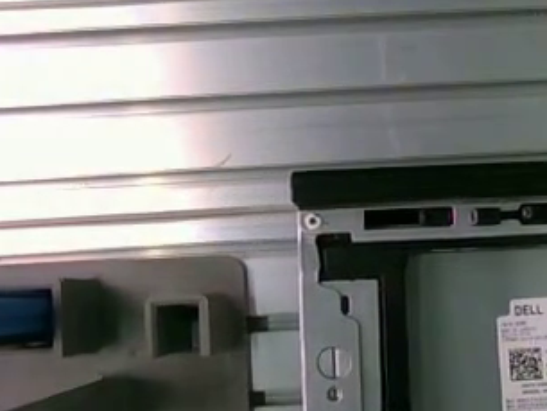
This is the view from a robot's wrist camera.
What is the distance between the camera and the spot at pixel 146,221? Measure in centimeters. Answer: It's 39.7 centimetres away.
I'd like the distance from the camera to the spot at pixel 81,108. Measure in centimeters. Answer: The camera is 40.9 centimetres from the spot at pixel 81,108.
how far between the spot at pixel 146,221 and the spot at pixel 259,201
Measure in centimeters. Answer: It comes to 6.1 centimetres.
